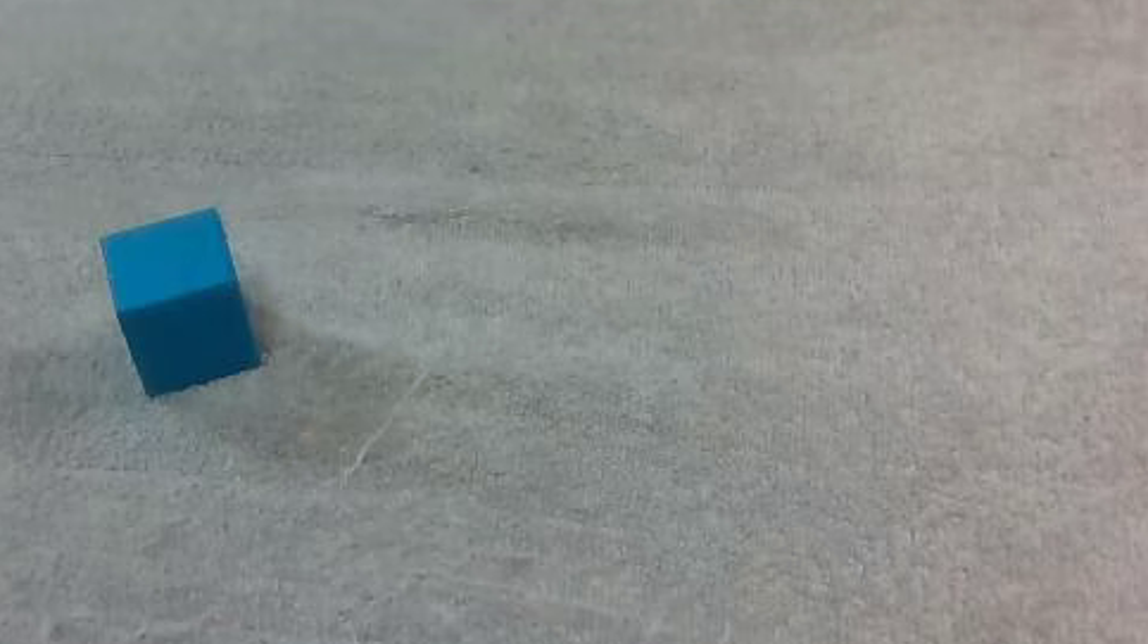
**Question:** Could you tell me the width of the blue cube (centimetres)?
**Answer:** 3.9cm

**Question:** What's the z-distance of the blue cube from the camera (centimetres)?
**Answer:** 46.1cm

**Question:** How long is the blue cube in reality (centimetres)?
**Answer:** 5.6cm

